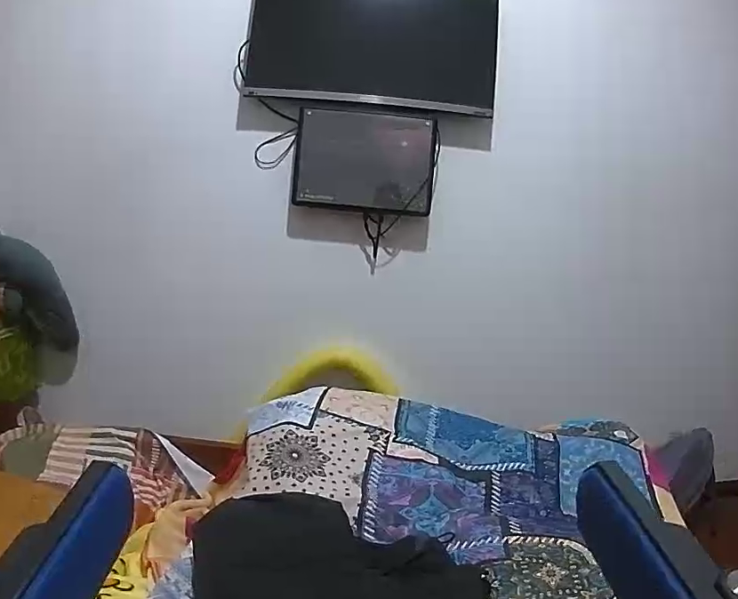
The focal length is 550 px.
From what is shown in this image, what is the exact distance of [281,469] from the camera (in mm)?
753

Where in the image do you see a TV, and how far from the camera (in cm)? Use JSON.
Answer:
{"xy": [372, 39], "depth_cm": 146.6}

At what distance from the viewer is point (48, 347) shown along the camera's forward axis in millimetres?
1623

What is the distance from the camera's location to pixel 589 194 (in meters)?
1.619

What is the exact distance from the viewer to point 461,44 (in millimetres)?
1478

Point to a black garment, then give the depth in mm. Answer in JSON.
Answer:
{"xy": [318, 586], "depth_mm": 490}

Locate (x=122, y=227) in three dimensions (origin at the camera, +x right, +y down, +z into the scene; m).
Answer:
(-0.770, -0.228, 1.582)

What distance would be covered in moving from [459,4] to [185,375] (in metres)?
1.428

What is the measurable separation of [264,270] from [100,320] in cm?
57.7

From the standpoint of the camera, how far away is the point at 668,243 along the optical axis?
1651 millimetres

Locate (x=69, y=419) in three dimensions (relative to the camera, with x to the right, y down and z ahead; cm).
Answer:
(-104.0, 41.6, 166.9)

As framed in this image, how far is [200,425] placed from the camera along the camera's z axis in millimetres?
1687

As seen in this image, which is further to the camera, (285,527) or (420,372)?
(420,372)

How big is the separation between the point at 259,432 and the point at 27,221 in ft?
4.210

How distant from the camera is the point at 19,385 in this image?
1.459 m

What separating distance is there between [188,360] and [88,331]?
36.3 cm

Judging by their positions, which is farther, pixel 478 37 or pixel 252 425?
pixel 478 37

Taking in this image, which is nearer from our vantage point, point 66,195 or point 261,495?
point 261,495

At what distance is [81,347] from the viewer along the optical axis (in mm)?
1632
